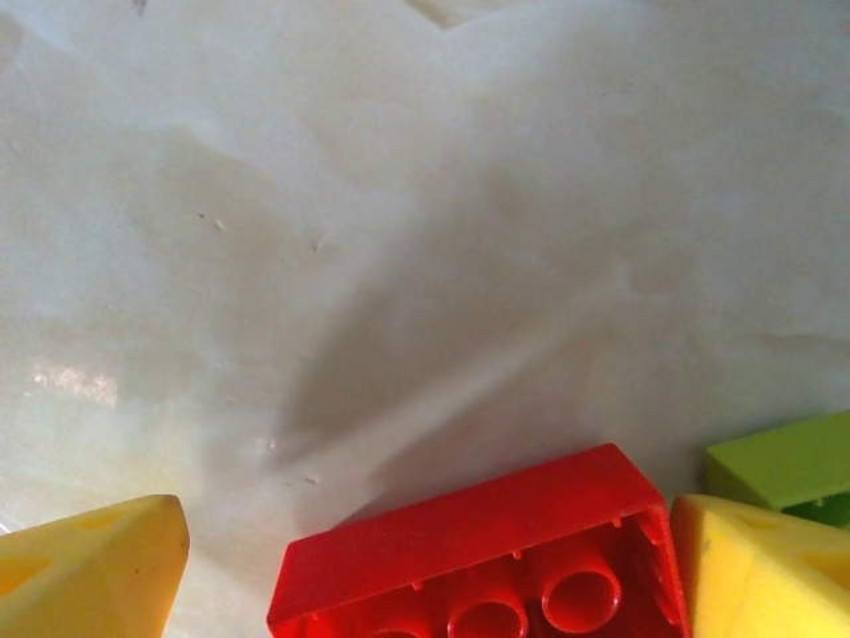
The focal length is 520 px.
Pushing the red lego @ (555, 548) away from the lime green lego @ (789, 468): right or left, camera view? Left.
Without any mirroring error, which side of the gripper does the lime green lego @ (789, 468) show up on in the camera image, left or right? Right.
